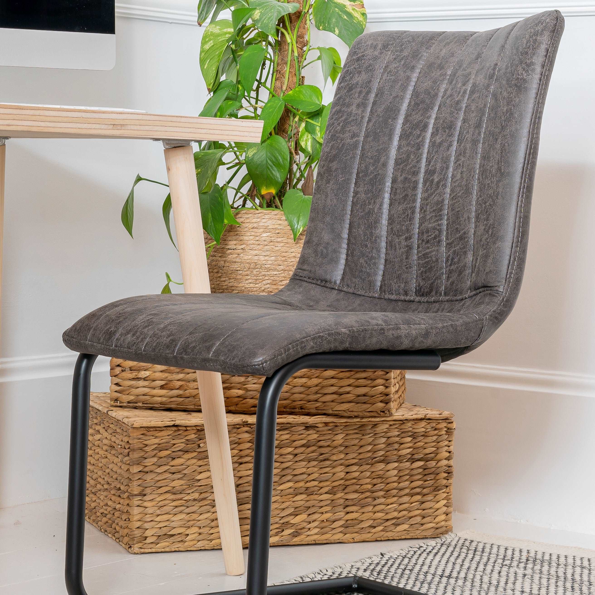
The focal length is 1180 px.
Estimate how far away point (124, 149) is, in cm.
257.9
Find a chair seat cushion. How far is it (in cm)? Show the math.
Location: (253, 332)
Opposite edges: (66, 332), (479, 329)
Span in the image = sqrt((479 - 66)**2 + (332 - 329)**2) = 413 px
Real span ~ 54.4 cm
Distance = focal length * real span / span in the image = 1180 * 54.4 / 413 = 155.4 cm
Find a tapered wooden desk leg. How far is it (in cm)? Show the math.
Location: (206, 378)
Opposite edges: (179, 149), (232, 575)
Span in the image = sqrt((232 - 179)**2 + (575 - 149)**2) = 429 px
Real span ~ 70.0 cm
Distance = focal length * real span / span in the image = 1180 * 70.0 / 429 = 192.5 cm
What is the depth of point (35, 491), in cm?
244.7
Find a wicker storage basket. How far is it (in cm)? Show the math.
Location: (307, 476)
Opposite edges: (90, 476), (450, 476)
Span in the image = 450 - 90 = 360 px
Real span ~ 66.2 cm
Distance = focal length * real span / span in the image = 1180 * 66.2 / 360 = 217.0 cm
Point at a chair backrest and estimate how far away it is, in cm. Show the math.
Location: (432, 163)
Opposite edges: (367, 294), (534, 15)
Span in the image = sqrt((534 - 367)**2 + (294 - 15)**2) = 325 px
Real span ~ 51.1 cm
Distance = focal length * real span / span in the image = 1180 * 51.1 / 325 = 185.5 cm
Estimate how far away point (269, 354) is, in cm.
143.5
